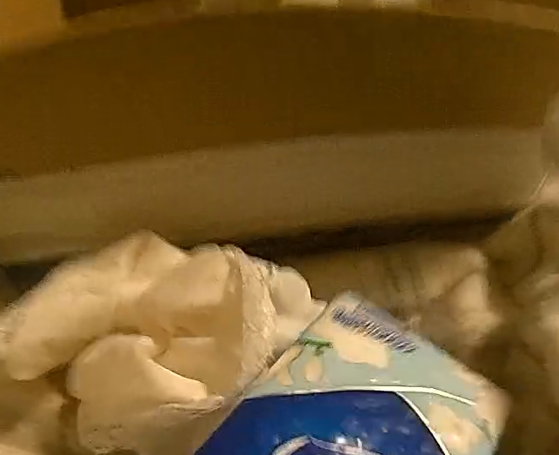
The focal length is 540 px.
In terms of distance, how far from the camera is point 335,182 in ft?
0.572

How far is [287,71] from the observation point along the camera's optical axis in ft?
0.462

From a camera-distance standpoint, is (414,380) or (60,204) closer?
(414,380)

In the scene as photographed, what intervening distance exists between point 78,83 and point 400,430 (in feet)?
0.378

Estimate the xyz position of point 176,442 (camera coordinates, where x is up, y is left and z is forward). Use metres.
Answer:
(-0.050, 0.026, 0.119)

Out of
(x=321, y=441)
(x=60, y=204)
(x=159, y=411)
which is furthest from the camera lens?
(x=60, y=204)

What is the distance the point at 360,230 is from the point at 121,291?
9.3 cm

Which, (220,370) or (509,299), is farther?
(509,299)

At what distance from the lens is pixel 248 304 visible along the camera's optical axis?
123mm

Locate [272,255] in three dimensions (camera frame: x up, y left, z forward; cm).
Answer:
(-1.1, 0.3, 20.4)

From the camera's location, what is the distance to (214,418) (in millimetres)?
115

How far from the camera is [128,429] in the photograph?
12.0 centimetres

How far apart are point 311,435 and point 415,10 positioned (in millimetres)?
108

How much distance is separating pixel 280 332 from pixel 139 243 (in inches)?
2.19

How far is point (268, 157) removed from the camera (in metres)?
0.161

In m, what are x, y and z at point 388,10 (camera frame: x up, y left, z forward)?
(0.058, -0.026, 0.131)

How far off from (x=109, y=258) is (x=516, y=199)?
5.92 inches

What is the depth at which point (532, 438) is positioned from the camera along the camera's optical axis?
0.121 metres

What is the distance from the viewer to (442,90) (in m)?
0.151

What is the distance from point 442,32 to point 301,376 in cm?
9.9

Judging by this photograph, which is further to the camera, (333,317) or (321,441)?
(333,317)

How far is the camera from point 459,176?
0.181m

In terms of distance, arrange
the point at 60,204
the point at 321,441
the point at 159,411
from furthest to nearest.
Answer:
the point at 60,204, the point at 159,411, the point at 321,441
